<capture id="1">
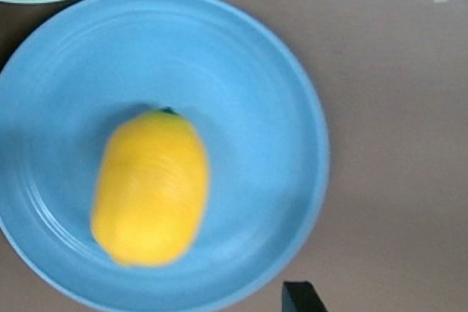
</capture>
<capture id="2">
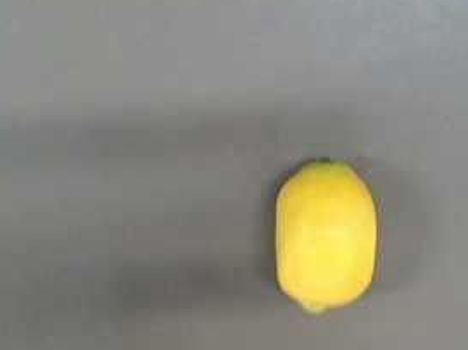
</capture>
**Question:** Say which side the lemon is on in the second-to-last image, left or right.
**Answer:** left

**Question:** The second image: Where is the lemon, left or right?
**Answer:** right

